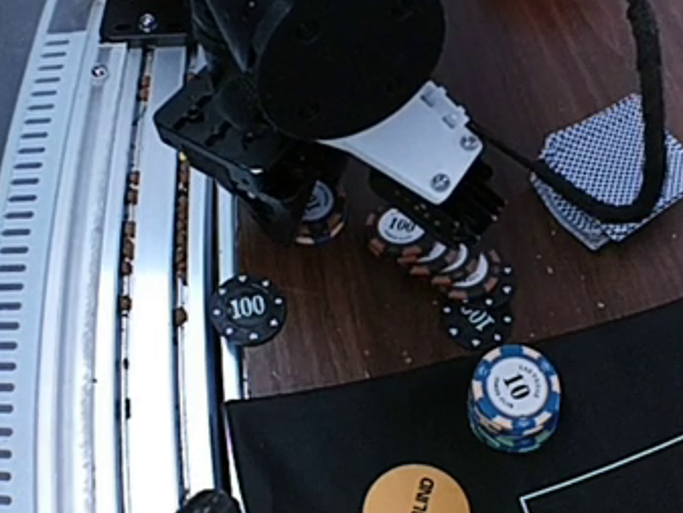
Estimate the distance from the camera to the point at (452, 485).
a. 0.308 meters
b. 0.508 meters
-> a. 0.308 meters
Which has the lower depth value, the point at (31, 374) or the point at (13, 106)?
a. the point at (31, 374)
b. the point at (13, 106)
-> a. the point at (31, 374)
Please report the distance between the lens and the point at (444, 355).
a. 0.344 meters
b. 1.203 meters
c. 2.249 meters
d. 0.643 meters
-> a. 0.344 meters
Work out how far the point at (471, 173) is from the camera's viewpoint.
a. 0.271 meters
b. 0.472 meters
-> a. 0.271 meters
depth from camera for the point at (523, 305)
a. 0.215 meters
b. 0.360 meters
-> b. 0.360 meters
Tell me the distance from the viewpoint to the point at (45, 436).
a. 0.310 meters
b. 0.185 meters
-> a. 0.310 meters
